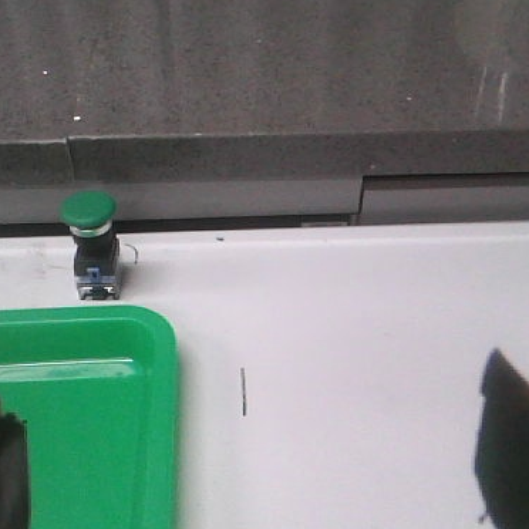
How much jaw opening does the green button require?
0.037m
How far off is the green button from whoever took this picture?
0.481m
